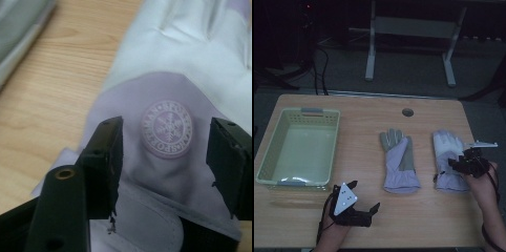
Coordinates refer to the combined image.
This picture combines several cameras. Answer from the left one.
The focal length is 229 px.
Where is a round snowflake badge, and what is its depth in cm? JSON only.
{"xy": [166, 128], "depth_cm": 12.5}
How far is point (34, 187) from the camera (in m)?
0.15
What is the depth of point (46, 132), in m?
0.16
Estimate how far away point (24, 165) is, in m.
0.15
